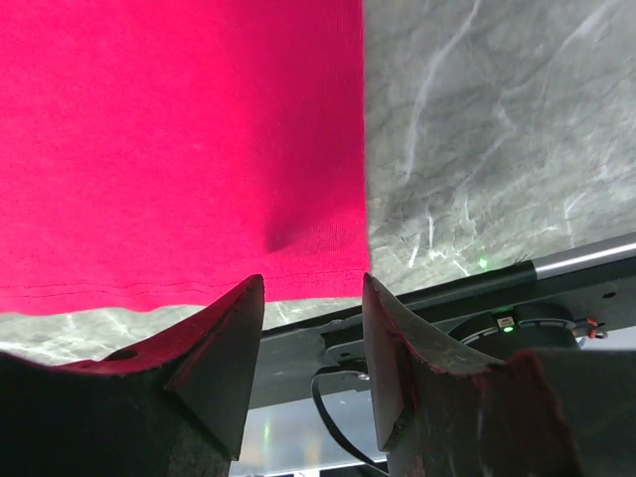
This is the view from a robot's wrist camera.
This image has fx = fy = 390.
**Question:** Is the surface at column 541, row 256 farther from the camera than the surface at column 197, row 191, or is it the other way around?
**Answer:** the surface at column 541, row 256

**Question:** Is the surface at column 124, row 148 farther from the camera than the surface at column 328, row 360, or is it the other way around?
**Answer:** the surface at column 328, row 360

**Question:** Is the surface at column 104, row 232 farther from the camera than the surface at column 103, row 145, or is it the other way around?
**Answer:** the surface at column 104, row 232

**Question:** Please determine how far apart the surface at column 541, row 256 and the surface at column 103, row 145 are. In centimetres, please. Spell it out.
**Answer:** eighteen centimetres

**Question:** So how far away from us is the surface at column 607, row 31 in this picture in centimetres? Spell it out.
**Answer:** ten centimetres

